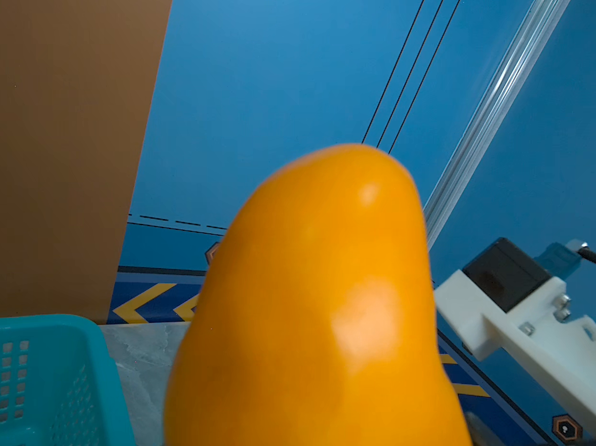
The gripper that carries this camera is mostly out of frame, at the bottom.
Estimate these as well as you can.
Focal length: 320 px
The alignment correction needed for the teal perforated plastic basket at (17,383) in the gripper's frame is 0.290m to the left and 0.147m down.
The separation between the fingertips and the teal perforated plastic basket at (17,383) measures 0.358m.
